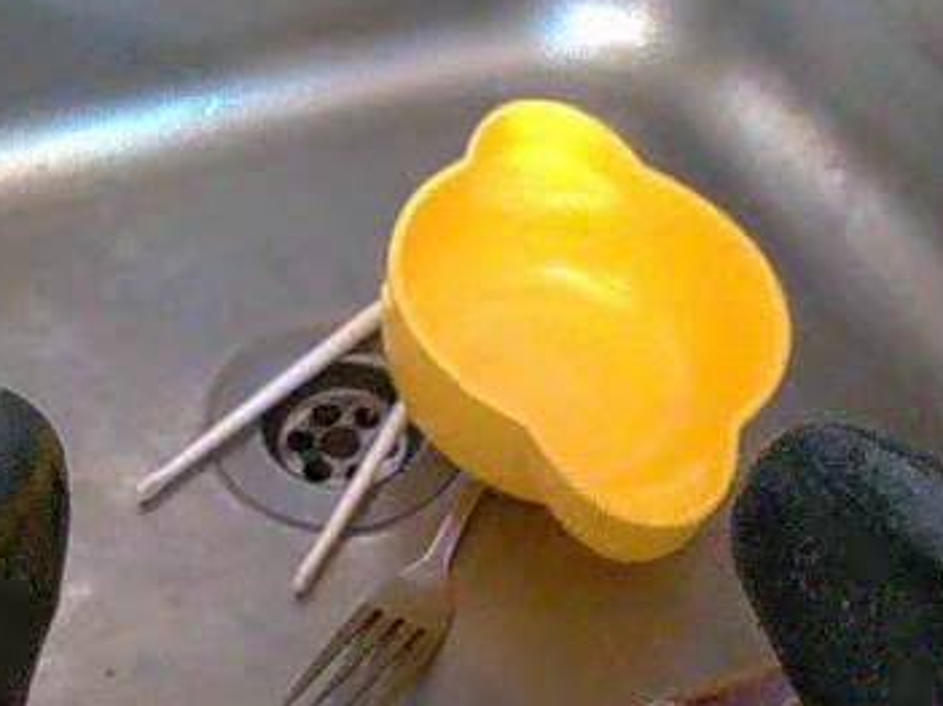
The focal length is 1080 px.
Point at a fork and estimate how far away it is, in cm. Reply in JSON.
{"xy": [393, 634], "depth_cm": 28.6}
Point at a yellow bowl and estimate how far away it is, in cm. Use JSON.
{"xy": [584, 320], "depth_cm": 28.9}
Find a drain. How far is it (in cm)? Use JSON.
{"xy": [291, 468], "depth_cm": 31.8}
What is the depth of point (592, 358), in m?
0.281
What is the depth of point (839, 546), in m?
0.087
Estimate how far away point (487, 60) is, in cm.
39.7
